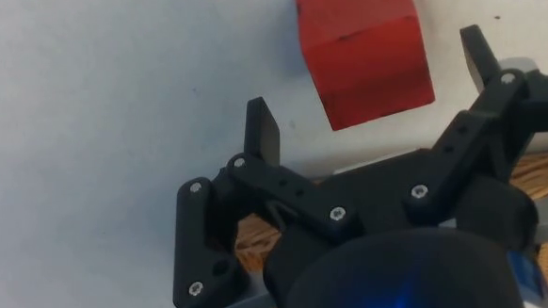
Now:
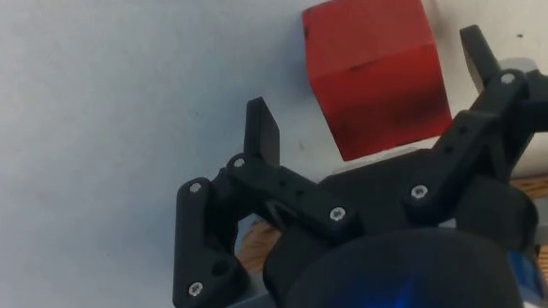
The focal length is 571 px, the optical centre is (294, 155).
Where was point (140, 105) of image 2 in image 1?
[140, 80]
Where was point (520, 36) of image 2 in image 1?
[497, 17]
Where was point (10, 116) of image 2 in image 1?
[15, 90]
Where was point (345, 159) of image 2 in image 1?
[334, 129]
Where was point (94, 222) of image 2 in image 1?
[92, 199]
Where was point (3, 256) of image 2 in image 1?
[1, 233]
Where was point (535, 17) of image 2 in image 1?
[511, 0]
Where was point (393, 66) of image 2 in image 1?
[378, 37]
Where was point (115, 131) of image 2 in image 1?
[115, 106]
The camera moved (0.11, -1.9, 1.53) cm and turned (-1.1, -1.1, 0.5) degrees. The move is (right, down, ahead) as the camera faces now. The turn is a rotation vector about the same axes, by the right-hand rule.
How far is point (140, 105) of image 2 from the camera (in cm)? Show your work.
Same point in image 1: (140, 80)
Lens distortion: small
Corrected for the turn = (140, 80) rotated by (1.1, 1.1, -0.5) degrees = (151, 71)
Shift in y = 71 - 105 = -34 px
Pixels from centre = 71 - 155 = -84 px
Depth = (focal length × move down - pixels from centre × move ahead) / shift = (571 × (-1.9) - (-84) × 1.53) / (-34) = (-1084.9 - (-128.52)) / (-34) = -956.38 / (-34) = 28.1 cm
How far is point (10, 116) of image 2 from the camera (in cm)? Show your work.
Same point in image 1: (15, 90)
Lens distortion: small
Corrected for the turn = (15, 90) rotated by (1.1, 1.1, -0.5) degrees = (27, 82)
Shift in y = 82 - 116 = -34 px
Pixels from centre = 82 - 155 = -73 px
Depth = (focal length × move down - pixels from centre × move ahead) / shift = (571 × (-1.9) - (-73) × 1.53) / (-34) = (-1084.9 - (-111.69)) / (-34) = -973.21 / (-34) = 28.6 cm
